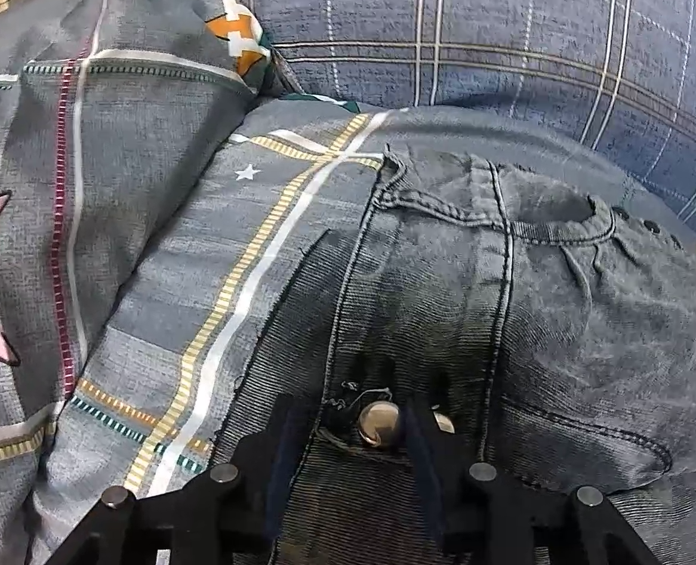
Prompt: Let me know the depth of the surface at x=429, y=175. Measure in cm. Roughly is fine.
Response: about 21cm

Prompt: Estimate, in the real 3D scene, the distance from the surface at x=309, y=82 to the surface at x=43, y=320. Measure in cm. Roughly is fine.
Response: about 29cm

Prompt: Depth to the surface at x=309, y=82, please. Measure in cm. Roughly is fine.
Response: about 30cm

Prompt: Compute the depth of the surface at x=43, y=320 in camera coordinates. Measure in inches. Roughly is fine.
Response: about 5in

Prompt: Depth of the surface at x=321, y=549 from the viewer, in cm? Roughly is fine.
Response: about 10cm

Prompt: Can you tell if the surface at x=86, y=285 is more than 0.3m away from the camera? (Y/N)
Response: N

